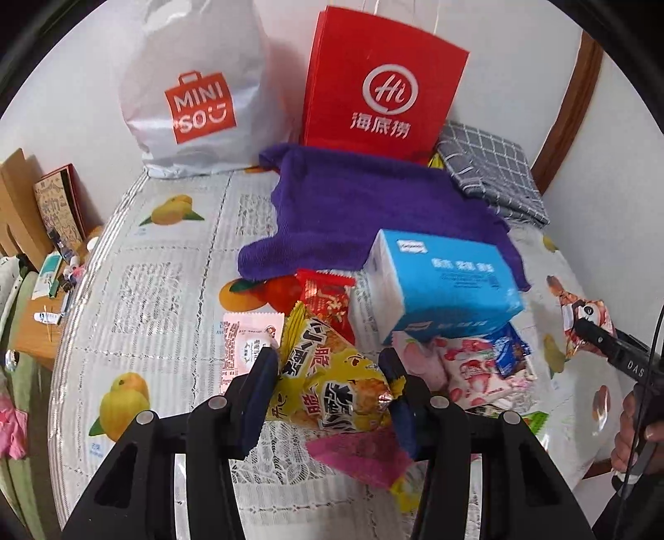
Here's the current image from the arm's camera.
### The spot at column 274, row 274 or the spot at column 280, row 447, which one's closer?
the spot at column 280, row 447

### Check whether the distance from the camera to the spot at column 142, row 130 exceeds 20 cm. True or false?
true

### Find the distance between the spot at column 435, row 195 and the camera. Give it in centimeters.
38.5 cm

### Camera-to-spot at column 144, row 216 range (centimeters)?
26.2 cm

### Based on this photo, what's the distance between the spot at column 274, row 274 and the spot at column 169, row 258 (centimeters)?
11.8 cm

